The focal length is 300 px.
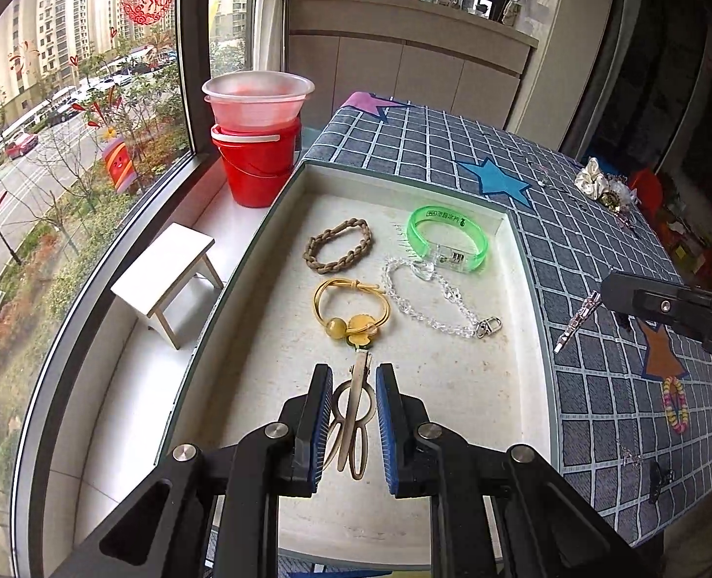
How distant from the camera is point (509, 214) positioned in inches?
10.54

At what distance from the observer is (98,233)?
2.039 ft

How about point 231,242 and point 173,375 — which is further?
point 231,242

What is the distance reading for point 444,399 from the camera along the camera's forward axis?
0.176m

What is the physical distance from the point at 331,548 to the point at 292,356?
4.70 inches

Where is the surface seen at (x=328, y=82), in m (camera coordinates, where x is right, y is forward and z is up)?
(-0.133, 1.209, 0.996)

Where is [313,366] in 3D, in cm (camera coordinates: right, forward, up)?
(-2.6, 18.0, -4.7)

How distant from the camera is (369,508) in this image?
13.2 centimetres

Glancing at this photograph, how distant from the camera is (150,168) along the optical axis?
78.8 centimetres

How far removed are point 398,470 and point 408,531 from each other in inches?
4.10

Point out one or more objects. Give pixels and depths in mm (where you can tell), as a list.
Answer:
- clear bead chain (429, 298)
- brown braided band (337, 251)
- green bangle (448, 238)
- shallow white tray (449, 401): 176 mm
- white stool (168, 284): 636 mm
- red bucket (255, 167): 960 mm

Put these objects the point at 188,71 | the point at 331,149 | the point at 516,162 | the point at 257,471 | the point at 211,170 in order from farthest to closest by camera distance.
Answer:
the point at 211,170 → the point at 188,71 → the point at 516,162 → the point at 331,149 → the point at 257,471

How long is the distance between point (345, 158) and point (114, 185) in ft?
2.509

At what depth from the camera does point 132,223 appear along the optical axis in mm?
752

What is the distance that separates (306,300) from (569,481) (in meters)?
0.239

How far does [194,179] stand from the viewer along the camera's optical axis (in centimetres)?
97.1

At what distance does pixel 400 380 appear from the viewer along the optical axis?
0.181 meters

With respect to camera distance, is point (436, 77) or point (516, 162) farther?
point (436, 77)
